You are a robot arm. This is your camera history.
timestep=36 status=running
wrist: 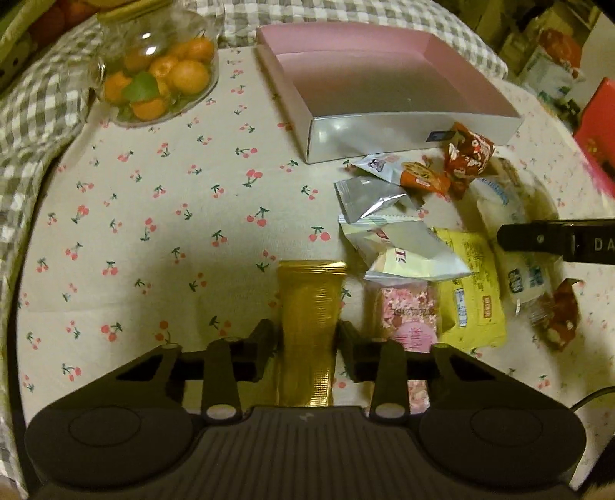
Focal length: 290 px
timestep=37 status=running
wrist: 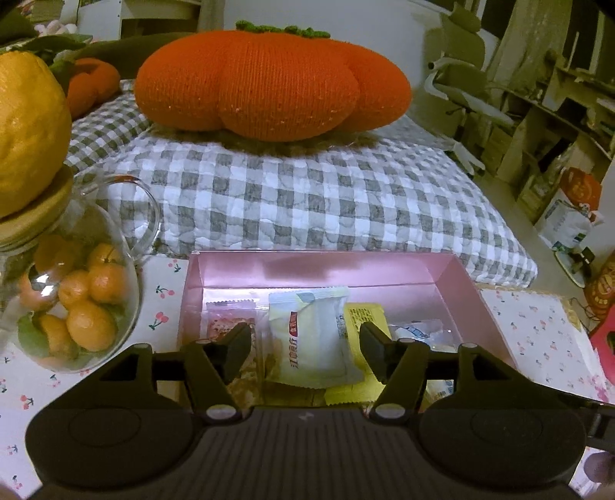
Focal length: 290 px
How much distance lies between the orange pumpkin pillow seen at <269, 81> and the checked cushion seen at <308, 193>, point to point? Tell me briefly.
Roughly 4 in.
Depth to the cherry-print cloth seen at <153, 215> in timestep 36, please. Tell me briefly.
Estimated at 7 in.
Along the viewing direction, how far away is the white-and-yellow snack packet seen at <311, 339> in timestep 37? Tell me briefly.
Maybe 7 in.
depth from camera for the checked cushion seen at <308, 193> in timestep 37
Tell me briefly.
About 11 in.
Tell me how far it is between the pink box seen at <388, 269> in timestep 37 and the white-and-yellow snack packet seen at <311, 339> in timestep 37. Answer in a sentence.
It comes to 5 in.
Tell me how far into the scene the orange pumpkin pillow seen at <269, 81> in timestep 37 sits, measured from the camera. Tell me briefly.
Depth: 8 in.
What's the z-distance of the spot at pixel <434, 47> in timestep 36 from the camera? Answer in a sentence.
I'd say 12 in.
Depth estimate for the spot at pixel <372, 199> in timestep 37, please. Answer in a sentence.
It's about 11 in away.
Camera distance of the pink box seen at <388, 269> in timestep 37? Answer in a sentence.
I'd estimate 11 in.
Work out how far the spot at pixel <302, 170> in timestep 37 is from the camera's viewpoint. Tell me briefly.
About 11 in from the camera.
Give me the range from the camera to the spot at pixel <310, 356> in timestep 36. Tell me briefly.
Depth: 5 in.
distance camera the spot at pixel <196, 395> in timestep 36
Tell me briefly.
Close to 6 in.
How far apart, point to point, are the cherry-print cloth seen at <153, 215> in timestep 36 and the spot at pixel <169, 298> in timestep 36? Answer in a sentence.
It's about 3 in.
